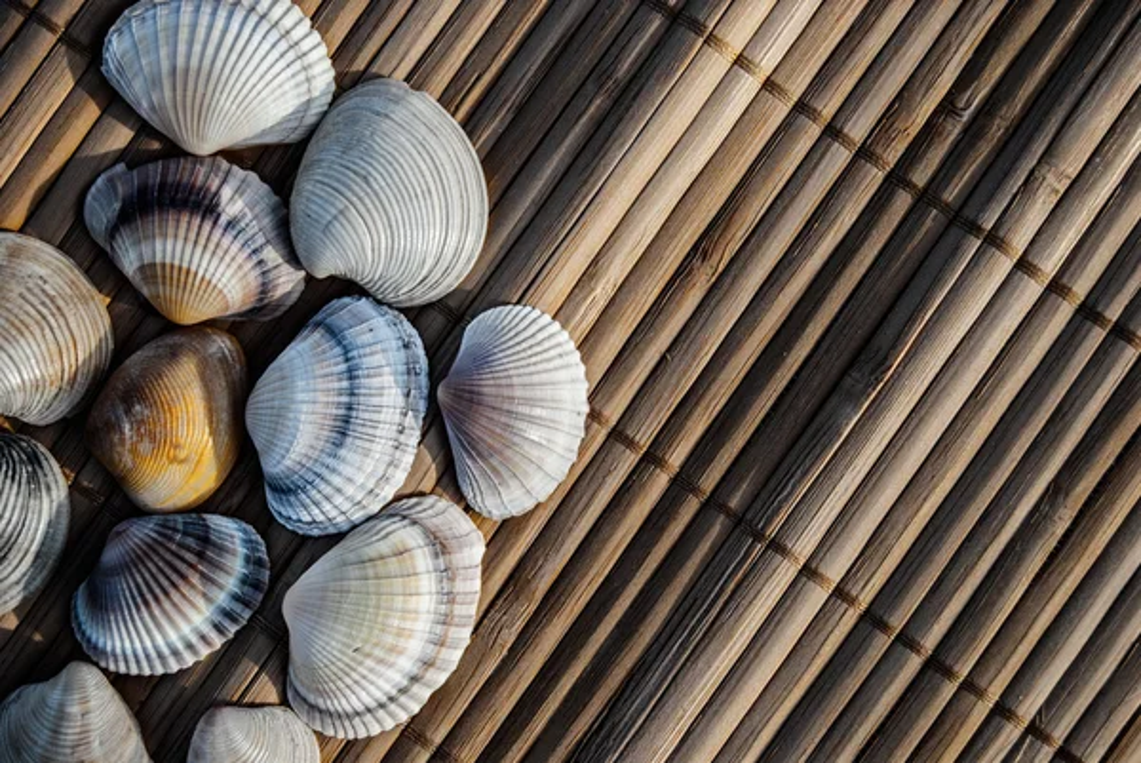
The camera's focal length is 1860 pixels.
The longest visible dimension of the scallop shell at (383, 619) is 35 mm.
